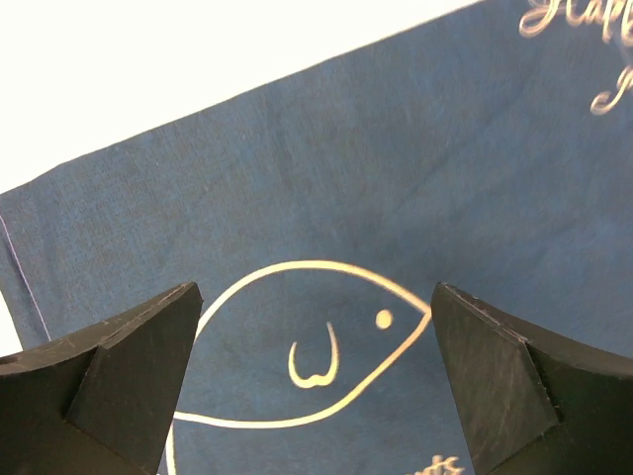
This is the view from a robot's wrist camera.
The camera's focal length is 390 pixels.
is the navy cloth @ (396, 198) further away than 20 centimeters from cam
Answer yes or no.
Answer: yes
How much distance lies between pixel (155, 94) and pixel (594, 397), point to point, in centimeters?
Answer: 27.3 centimeters
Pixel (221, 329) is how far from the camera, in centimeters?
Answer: 25.7 centimeters
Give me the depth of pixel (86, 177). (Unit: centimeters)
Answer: 25.6 centimeters
